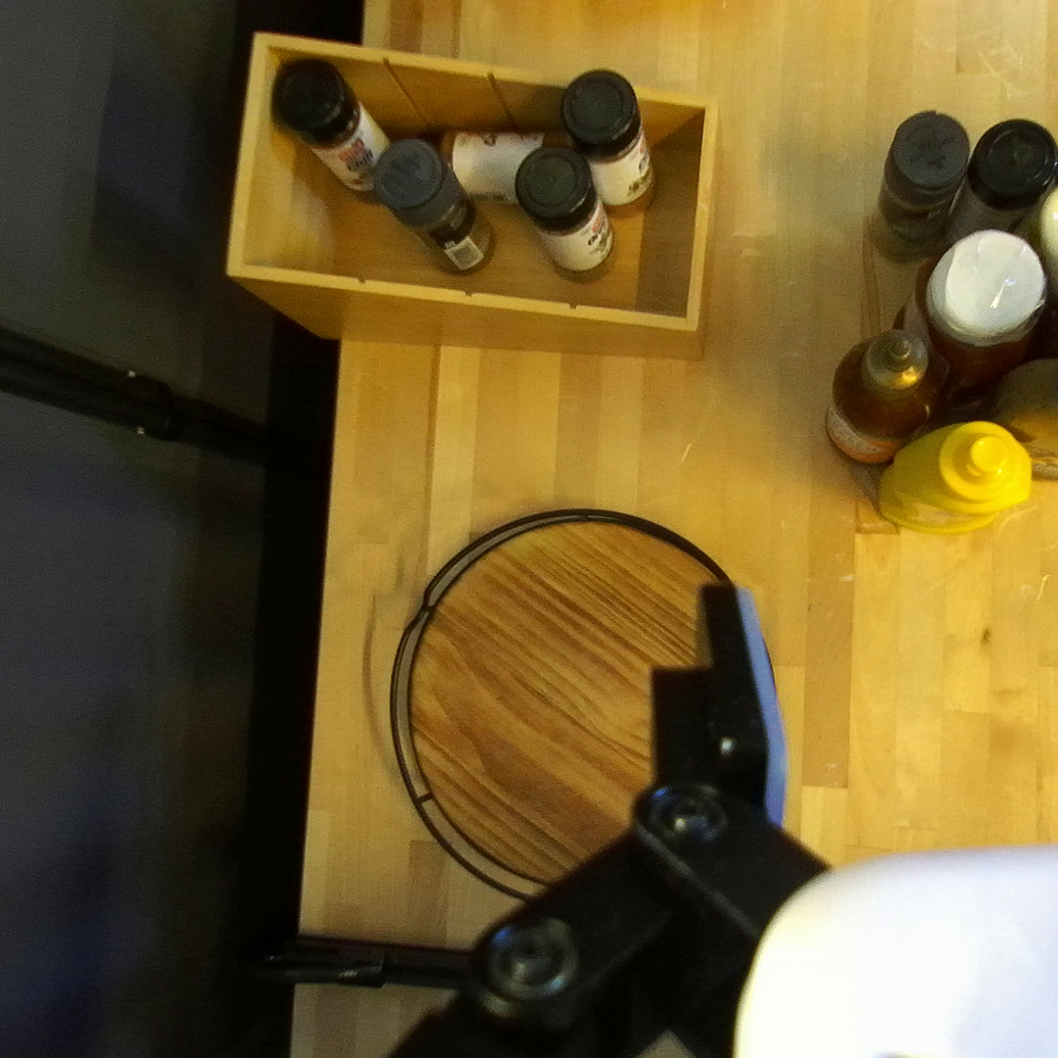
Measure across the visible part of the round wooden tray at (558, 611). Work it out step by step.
True size: about 24.1 cm
Edge pixels: (461, 862), (607, 511)
Apparent size = sqrt((607 - 461)^2 + (862 - 511)^2) = 380 px
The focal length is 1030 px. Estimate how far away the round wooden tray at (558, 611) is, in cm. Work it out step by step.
Depth = focal length * true size / apparent size = 1030 * 24.1 / 380 = 65.3 cm
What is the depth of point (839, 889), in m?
0.079
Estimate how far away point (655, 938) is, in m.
0.098
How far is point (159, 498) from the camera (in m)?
0.778
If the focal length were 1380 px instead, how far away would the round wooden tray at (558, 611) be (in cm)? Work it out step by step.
Depth = focal length * true size / apparent size = 1380 * 24.1 / 380 = 87.5 cm
